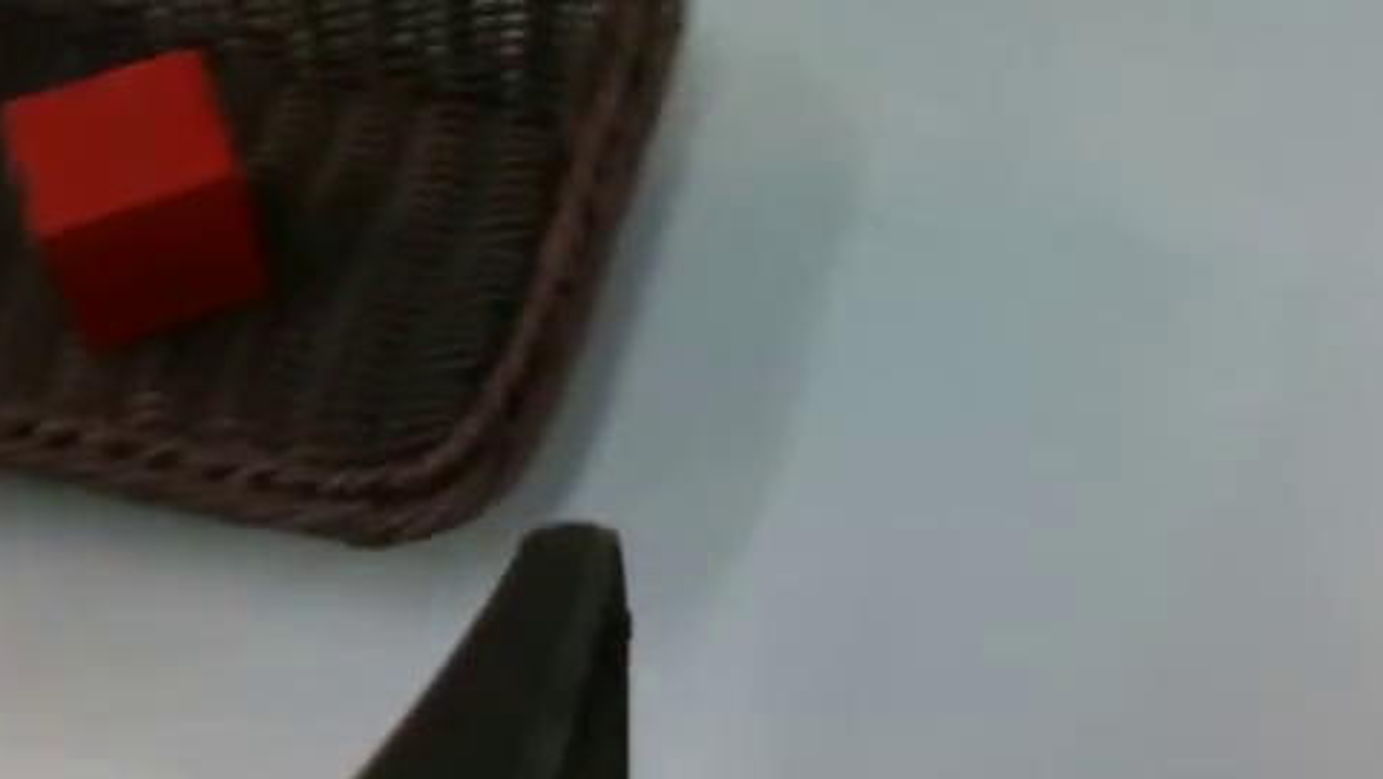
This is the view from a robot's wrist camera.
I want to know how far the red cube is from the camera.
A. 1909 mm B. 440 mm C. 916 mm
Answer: B
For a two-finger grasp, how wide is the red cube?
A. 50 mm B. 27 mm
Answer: A
